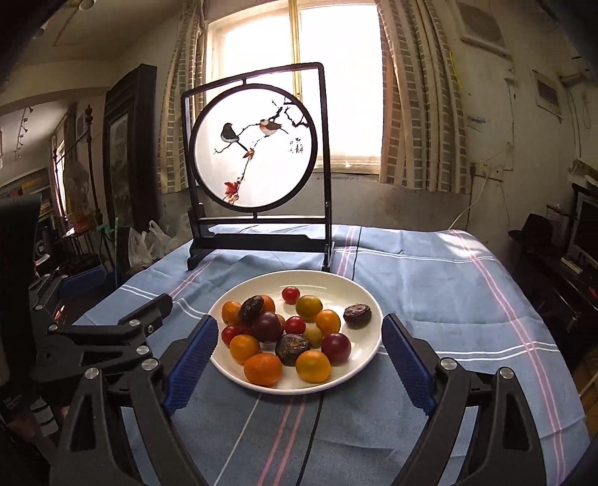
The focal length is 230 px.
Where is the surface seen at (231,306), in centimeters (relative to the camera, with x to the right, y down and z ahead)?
(-10.0, 7.7, 32.0)

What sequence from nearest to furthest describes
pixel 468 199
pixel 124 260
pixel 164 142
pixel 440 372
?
1. pixel 440 372
2. pixel 468 199
3. pixel 164 142
4. pixel 124 260

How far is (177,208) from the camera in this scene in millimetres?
1442

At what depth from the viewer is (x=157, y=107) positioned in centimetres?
116.4

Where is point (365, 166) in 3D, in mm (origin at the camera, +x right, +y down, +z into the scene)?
(323, -435, 1052)

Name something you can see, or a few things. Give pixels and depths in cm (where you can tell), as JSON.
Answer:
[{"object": "white plate", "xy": [368, 329], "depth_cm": 30.6}, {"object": "blue striped tablecloth", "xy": [449, 299], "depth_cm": 36.0}, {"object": "thin black cable", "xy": [314, 430]}, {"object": "black-framed round bird screen", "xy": [258, 150], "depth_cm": 46.2}]

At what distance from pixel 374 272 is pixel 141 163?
1.581 m

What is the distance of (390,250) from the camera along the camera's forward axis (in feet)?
1.864

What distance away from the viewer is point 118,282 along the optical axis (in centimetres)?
139.2

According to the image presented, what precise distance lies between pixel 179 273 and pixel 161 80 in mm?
1605

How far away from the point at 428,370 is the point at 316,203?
117.1 centimetres

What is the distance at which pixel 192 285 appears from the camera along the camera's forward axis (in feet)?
1.488

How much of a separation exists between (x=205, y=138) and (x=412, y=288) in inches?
21.90

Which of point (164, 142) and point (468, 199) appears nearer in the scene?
point (468, 199)

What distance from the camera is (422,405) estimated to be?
0.064 metres

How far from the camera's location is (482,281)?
378mm

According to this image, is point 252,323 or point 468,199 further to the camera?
point 468,199

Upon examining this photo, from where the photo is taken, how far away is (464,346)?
0.256m
